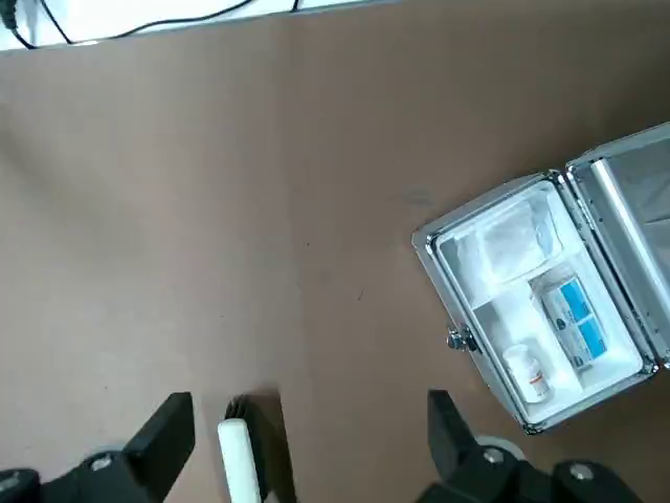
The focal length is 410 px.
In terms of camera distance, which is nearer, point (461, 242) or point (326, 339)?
point (461, 242)

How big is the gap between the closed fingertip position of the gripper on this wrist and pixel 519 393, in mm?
378

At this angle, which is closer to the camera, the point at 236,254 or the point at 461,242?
the point at 461,242

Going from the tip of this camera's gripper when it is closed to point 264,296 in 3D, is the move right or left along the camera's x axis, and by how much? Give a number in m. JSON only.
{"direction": "left", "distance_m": 0.090}

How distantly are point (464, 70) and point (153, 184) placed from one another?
0.44 m

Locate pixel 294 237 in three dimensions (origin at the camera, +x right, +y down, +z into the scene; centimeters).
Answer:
(-5.6, -2.1, 54.7)

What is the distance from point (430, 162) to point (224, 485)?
53.5 cm

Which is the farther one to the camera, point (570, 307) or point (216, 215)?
point (216, 215)

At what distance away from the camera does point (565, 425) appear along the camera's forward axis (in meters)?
0.56

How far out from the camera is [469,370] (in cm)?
55.4

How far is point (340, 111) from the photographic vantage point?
1.749 ft

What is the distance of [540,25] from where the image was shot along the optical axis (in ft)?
1.70

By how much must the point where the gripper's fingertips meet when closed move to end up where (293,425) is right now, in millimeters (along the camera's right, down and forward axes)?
(-51, 187, 410)

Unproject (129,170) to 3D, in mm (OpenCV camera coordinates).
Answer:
(-280, -112, 545)

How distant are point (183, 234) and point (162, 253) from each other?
0.129 ft

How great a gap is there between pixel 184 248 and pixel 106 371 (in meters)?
0.21

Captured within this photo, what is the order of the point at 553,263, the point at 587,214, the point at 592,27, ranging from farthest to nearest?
the point at 592,27 → the point at 553,263 → the point at 587,214

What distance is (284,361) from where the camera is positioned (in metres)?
0.56

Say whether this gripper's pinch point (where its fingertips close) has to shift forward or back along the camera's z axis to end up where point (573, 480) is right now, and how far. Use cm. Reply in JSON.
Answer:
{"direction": "back", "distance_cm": 7.0}

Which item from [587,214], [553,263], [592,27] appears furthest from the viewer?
[592,27]

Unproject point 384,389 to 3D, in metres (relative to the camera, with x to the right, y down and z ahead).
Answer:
(0.067, 0.188, 0.559)

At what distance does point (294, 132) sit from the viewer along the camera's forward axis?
0.54 meters

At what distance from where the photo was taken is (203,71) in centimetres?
53.4

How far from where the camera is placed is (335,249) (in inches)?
21.52

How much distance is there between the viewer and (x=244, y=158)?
541 mm

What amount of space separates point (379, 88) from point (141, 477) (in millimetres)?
516

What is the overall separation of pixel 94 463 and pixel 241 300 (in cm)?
46.4
